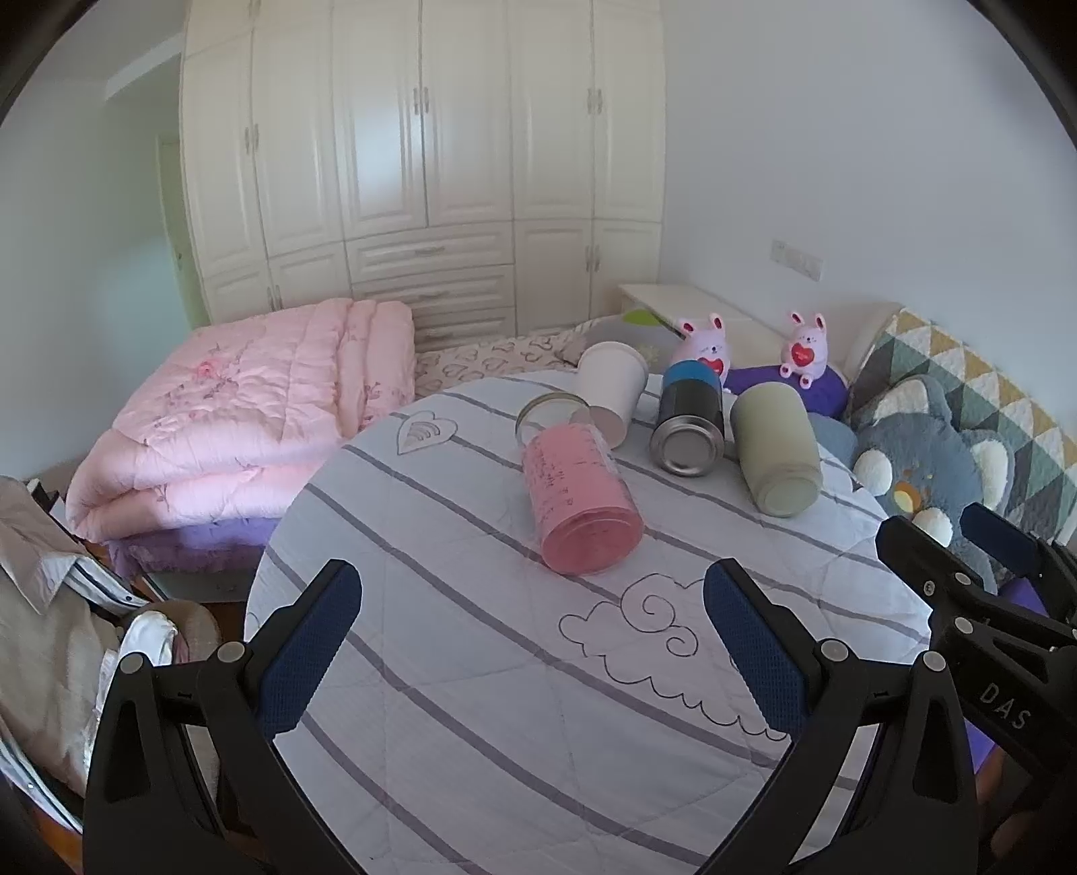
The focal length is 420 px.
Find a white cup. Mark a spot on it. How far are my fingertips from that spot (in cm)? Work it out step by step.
Where the fingertips would meet: at (529, 552), depth: about 13.1 cm
White cup: at (611, 381), depth: about 37.4 cm
Ahead = object depth - fingertip depth = 37.4 - 13.1 = 24.3 cm
Right of the fingertips: about 7.5 cm
Down from the fingertips: about -9.2 cm
Distance = sqrt(ahead^2 + right^2 + down^2) = sqrt(24.3^2 + 7.5^2 + (-9.2)^2) = 27.0 cm
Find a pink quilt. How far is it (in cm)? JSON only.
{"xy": [244, 411], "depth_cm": 74.5}
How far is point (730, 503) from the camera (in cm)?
31.8
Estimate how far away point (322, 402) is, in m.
0.81
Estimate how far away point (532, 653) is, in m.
0.22
